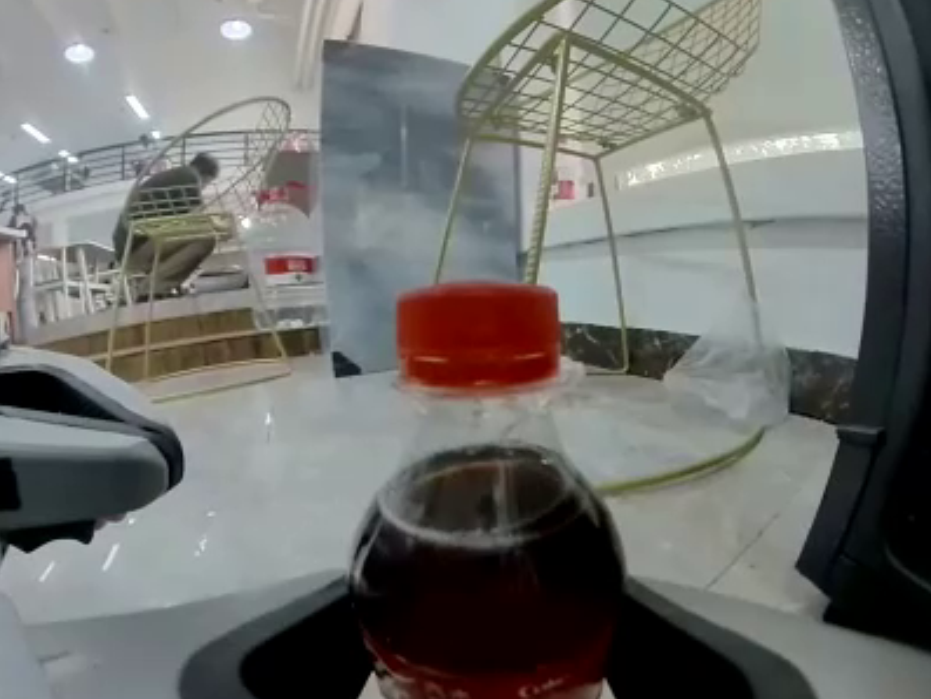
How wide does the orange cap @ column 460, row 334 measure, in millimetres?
about 16 mm
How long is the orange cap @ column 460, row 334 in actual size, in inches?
about 1 in
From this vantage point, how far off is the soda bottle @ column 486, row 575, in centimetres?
about 5 cm
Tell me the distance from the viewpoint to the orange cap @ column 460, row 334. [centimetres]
about 5 cm
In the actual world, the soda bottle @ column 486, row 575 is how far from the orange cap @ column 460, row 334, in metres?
about 0.04 m
